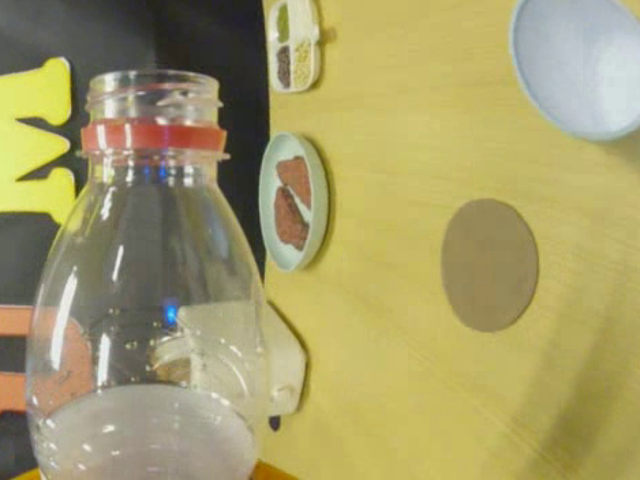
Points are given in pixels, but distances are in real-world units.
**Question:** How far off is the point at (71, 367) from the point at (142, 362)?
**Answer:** 1.5 centimetres

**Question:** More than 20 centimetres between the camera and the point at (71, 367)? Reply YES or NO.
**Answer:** NO

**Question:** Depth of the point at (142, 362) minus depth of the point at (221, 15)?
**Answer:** -65.2 centimetres

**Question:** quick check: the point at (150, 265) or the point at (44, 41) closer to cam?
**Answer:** The point at (150, 265)

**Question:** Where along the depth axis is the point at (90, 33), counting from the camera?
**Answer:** 66.2 centimetres

